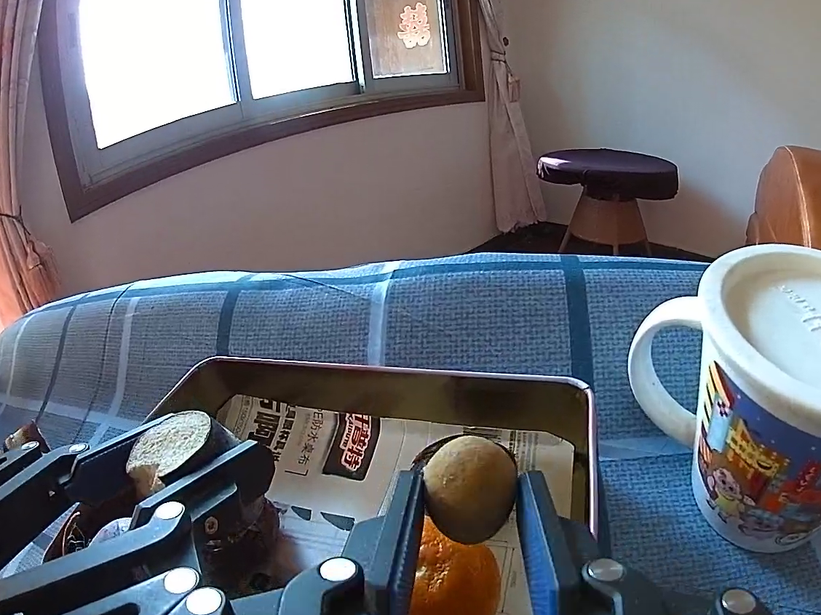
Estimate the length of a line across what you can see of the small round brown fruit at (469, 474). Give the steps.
Physical size: about 3.0 cm
Endpoints: (464, 435), (479, 543)
Size in pixels = sqrt((479 - 464)^2 + (543 - 435)^2) = 109 px
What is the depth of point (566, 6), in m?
1.661
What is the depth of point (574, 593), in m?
0.073
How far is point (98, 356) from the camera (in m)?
0.266
